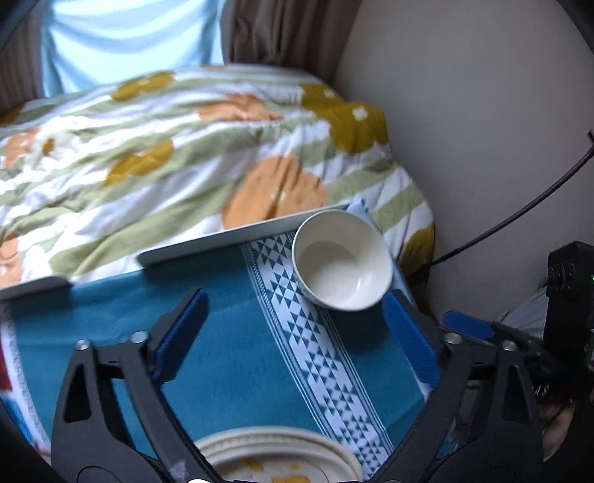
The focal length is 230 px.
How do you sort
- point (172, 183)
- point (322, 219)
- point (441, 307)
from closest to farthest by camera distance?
point (322, 219) → point (172, 183) → point (441, 307)

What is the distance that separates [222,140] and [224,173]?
8.9 centimetres

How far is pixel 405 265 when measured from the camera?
638 millimetres

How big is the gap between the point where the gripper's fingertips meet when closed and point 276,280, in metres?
0.145

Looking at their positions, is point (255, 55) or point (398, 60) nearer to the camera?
point (398, 60)

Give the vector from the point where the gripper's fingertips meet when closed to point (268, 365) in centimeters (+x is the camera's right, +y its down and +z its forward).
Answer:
(-3.1, 11.4, 8.6)

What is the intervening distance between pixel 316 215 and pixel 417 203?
0.577 metres

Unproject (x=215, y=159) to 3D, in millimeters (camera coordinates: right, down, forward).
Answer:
(-204, -172, 531)

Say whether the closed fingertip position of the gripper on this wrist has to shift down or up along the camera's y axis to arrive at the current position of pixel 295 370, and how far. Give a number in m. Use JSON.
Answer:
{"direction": "down", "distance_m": 0.124}

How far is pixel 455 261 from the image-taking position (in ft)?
2.566

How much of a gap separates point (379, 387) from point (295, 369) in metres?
0.117

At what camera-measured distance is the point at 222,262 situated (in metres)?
0.259

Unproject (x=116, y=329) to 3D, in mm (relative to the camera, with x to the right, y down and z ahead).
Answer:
(-203, 113, 179)

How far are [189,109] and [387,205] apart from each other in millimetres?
723

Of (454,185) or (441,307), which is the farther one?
(441,307)

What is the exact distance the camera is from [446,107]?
25.61 inches

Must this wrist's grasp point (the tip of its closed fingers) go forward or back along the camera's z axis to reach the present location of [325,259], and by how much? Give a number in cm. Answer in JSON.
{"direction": "forward", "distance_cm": 14.0}

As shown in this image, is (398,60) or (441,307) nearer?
(398,60)

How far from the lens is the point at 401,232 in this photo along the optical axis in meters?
0.626

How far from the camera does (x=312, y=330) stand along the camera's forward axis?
25.1cm

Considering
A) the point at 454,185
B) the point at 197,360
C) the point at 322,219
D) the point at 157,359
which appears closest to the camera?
the point at 157,359

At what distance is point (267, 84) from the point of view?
818 mm

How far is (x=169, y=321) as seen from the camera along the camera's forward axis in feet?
0.268

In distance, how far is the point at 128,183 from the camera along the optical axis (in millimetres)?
422

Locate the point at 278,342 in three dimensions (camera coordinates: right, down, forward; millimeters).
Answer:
(-21, 127, 234)

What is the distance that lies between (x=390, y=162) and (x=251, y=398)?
79.8cm

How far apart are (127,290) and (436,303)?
1132 mm
